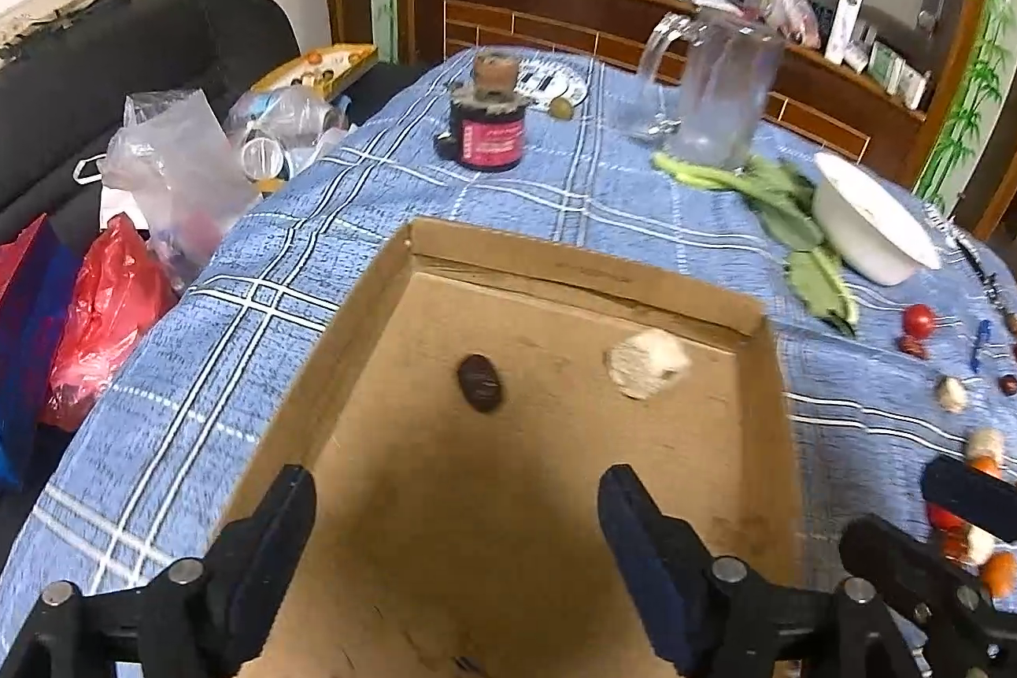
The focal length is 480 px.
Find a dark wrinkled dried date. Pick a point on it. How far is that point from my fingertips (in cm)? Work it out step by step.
Where the fingertips would meet: at (457, 468), depth ≈ 13.1 cm
Dark wrinkled dried date: at (480, 383), depth ≈ 21.1 cm
Ahead = object depth − fingertip depth = 21.1 − 13.1 = 8.0 cm
Right of the fingertips ≈ 1.0 cm
Down from the fingertips ≈ -1.7 cm
Straight-line distance = √(ahead² + right² + down²) = √(8.0² + 1.0² + (-1.7)²) = 8.2 cm
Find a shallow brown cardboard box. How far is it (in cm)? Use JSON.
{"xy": [458, 667], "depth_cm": 14.8}
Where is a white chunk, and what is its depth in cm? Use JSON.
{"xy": [650, 361], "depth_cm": 20.7}
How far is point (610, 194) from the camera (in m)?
0.339
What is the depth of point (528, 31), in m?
0.866
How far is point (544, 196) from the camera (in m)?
0.329
